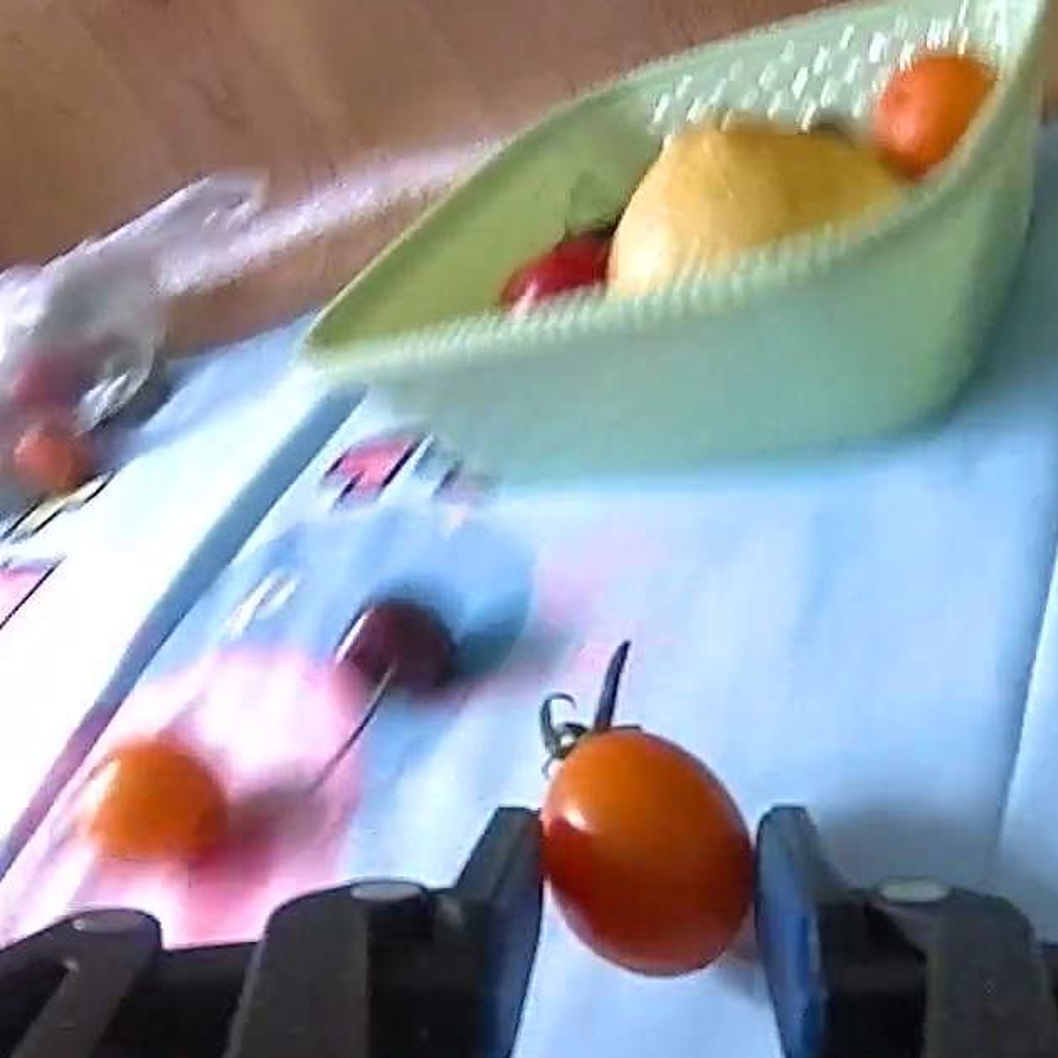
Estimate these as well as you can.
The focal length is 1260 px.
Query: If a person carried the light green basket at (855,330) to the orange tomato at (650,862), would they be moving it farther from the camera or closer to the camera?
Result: Closer.
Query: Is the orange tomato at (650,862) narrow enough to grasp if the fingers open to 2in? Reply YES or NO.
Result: YES.
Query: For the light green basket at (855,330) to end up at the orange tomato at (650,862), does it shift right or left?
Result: Left.
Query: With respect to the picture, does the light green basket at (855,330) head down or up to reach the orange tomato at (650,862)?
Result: Down.
